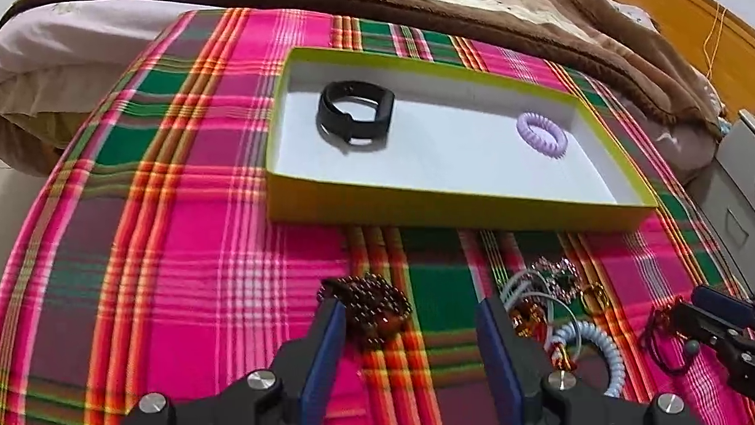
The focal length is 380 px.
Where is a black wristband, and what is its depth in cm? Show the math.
Pixel: (331, 118)
Endpoints: (318, 107), (391, 116)
Apparent size = √((391 - 318)² + (116 - 107)²) = 74 px
Real size ≈ 5.0 cm
Distance = focal length × real size / apparent size = 380 × 5.0 / 74 = 25.7 cm
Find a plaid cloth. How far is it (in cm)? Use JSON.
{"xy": [150, 274], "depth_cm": 15.1}
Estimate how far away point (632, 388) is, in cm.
17.9
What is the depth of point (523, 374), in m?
0.081
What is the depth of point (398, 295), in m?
0.182
